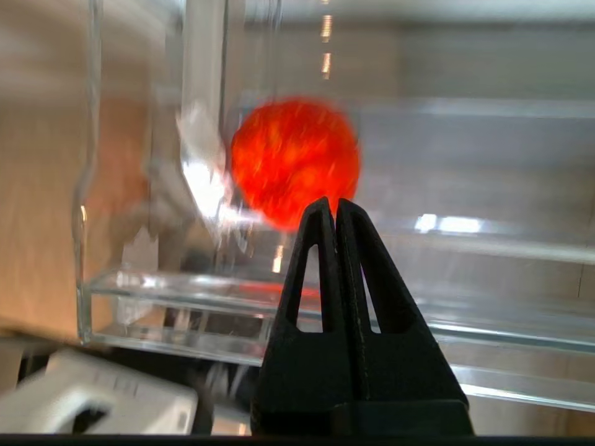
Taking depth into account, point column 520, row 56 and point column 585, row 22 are 1.7 inches apart.
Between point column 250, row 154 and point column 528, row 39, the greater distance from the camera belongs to point column 528, row 39.
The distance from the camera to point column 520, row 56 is 11.5 inches.
